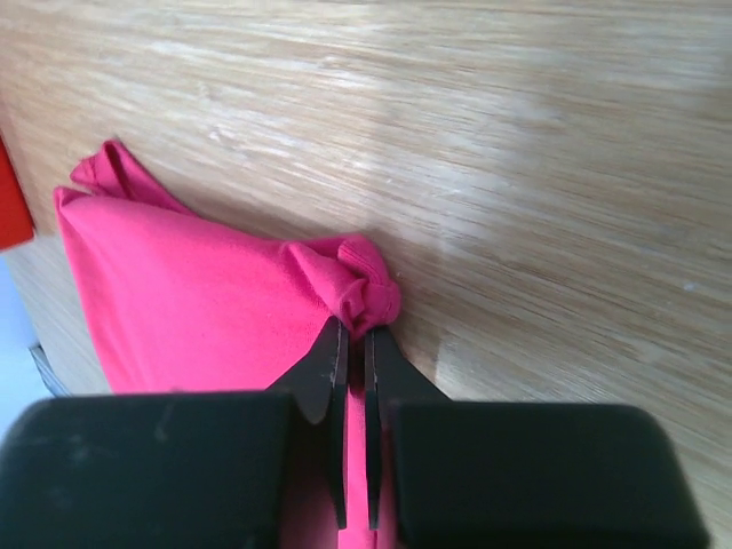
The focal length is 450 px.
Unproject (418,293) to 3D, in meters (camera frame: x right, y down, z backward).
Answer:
(0.016, 0.006, -0.139)

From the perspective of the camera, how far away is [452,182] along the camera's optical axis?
0.12 metres

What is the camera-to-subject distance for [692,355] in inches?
3.76

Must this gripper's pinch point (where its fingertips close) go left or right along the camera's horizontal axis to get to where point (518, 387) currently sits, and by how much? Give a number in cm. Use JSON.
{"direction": "right", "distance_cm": 4.6}

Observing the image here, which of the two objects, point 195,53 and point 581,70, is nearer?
point 581,70

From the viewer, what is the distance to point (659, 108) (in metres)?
0.08

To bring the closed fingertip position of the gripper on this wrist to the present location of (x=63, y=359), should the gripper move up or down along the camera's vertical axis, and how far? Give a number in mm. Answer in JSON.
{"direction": "down", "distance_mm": 92}

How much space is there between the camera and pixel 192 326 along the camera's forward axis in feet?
0.68

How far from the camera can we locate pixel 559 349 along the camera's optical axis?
115mm

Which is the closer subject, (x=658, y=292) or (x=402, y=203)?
(x=658, y=292)

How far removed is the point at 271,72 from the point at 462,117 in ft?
0.23

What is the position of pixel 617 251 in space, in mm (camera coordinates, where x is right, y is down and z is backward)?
(54, -5, -97)

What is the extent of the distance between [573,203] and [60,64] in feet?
0.89

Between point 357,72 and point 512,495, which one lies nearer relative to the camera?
point 512,495

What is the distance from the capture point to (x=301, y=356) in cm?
16.7

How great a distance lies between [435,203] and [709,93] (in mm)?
62

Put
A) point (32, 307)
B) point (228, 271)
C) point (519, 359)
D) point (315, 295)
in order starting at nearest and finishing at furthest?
point (519, 359)
point (315, 295)
point (228, 271)
point (32, 307)

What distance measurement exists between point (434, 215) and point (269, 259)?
2.50 inches

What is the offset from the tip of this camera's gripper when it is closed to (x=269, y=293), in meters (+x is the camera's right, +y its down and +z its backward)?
(-0.033, -0.011, -0.014)

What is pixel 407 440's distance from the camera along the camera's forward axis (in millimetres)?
40

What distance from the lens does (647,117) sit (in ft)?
0.28

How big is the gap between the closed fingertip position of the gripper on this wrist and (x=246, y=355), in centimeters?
6.5

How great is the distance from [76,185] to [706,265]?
0.34 m

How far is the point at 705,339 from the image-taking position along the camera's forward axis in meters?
0.09

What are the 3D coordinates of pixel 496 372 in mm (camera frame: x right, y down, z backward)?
(38, 29, -131)

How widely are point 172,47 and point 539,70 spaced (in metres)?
0.14

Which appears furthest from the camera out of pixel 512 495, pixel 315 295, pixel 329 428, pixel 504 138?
pixel 315 295
